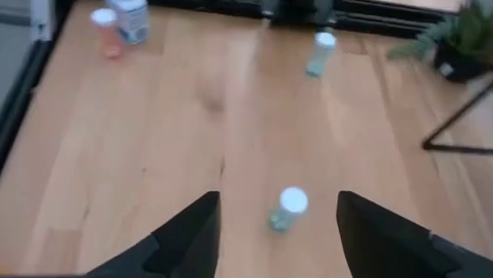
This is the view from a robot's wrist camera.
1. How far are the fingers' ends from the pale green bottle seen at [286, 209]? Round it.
approx 8 inches
